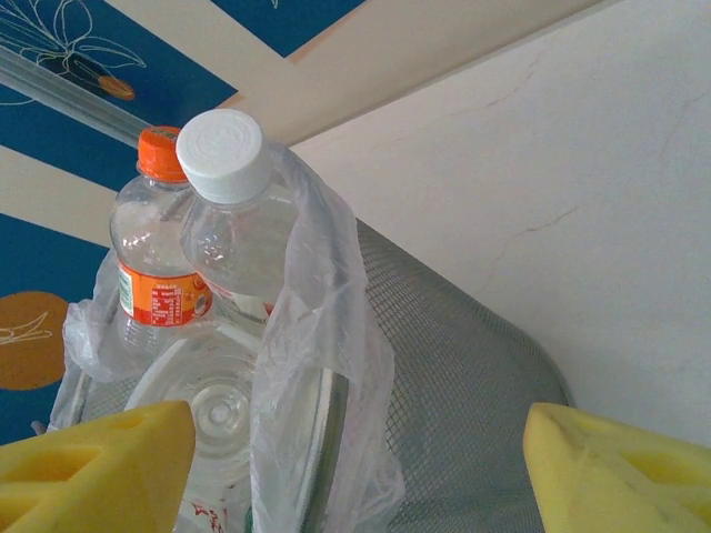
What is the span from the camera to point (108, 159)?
32.44 inches

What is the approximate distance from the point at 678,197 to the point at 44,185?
0.89 m

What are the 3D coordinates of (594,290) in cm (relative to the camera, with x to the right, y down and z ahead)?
(19.6, 1.9, 35.1)

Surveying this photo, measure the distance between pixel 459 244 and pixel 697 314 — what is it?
0.695 ft

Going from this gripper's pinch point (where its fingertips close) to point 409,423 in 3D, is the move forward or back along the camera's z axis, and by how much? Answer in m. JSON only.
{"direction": "forward", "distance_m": 0.075}

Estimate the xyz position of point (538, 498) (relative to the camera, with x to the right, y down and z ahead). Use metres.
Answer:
(0.038, 0.048, 0.089)

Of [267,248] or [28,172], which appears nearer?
[267,248]

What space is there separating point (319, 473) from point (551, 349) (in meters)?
0.30

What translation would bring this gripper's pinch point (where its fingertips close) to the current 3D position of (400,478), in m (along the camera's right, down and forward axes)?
(0.013, 0.032, 0.041)

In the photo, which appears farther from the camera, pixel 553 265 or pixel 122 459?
pixel 553 265

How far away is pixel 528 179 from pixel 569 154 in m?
0.04

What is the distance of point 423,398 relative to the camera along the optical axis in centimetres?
18.1

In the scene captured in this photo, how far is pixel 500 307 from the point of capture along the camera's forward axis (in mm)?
404

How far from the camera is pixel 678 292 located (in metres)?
0.31

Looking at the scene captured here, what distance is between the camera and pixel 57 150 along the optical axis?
0.76 metres

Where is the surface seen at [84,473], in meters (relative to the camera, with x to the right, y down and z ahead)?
(-0.039, 0.030, 0.063)

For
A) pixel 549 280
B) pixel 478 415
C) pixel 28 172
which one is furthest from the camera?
pixel 28 172

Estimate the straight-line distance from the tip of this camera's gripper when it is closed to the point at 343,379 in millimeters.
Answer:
30

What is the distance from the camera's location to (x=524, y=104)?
0.46 m

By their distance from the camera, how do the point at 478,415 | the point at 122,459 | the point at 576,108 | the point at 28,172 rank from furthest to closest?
the point at 28,172, the point at 576,108, the point at 478,415, the point at 122,459

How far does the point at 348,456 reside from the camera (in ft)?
0.41

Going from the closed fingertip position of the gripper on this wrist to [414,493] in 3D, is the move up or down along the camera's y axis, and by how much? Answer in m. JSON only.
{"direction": "down", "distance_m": 0.054}

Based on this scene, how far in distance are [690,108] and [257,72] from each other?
0.55 m

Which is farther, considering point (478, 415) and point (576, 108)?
point (576, 108)

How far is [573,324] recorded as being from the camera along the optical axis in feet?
1.16

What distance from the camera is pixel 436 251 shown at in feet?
1.57

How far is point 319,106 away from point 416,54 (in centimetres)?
19.7
